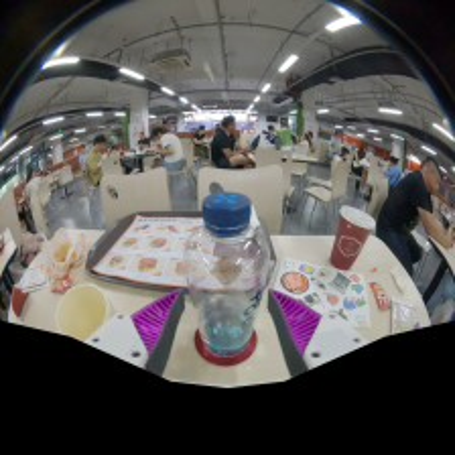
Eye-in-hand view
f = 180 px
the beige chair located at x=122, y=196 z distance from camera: 66.2 cm.
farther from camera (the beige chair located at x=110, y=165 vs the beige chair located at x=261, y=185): The beige chair located at x=110, y=165.
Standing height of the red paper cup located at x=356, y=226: 12.3 cm.
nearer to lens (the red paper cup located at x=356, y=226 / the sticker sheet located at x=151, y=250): The red paper cup.
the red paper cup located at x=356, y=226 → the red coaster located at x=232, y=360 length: 30.6 cm.
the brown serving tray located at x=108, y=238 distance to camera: 39.1 cm.
